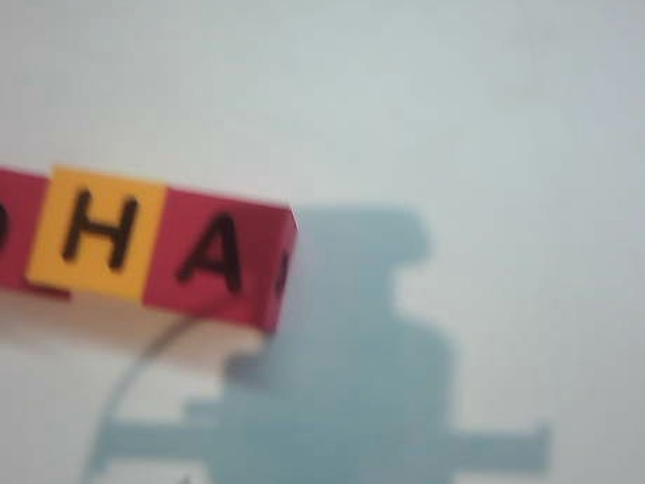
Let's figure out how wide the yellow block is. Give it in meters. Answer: 0.049
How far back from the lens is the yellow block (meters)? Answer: 0.260
